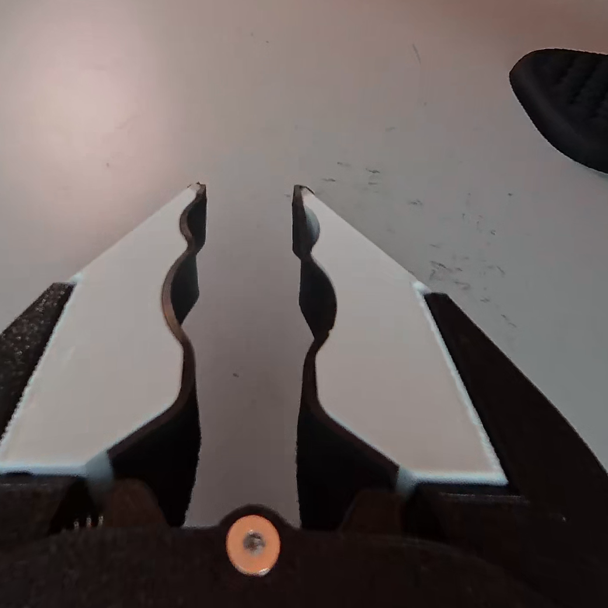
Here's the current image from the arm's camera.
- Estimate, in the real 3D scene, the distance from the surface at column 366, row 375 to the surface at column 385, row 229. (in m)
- About 0.18 m.
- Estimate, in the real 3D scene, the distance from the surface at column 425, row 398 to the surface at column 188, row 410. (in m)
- About 0.04 m.
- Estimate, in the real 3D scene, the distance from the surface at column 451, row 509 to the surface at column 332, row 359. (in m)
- About 0.03 m.
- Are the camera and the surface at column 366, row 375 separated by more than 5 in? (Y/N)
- N
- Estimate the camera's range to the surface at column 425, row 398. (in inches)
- Somewhere near 3 in.
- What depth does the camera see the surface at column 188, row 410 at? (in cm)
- Maybe 7 cm.
